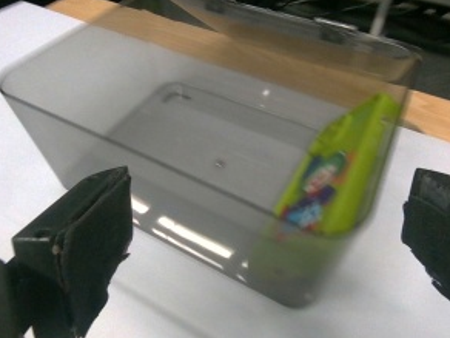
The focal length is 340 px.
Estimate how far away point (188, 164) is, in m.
0.29
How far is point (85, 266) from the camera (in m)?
0.07
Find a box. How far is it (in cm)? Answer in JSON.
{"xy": [208, 91], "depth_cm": 35.5}
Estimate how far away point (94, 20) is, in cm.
25.3
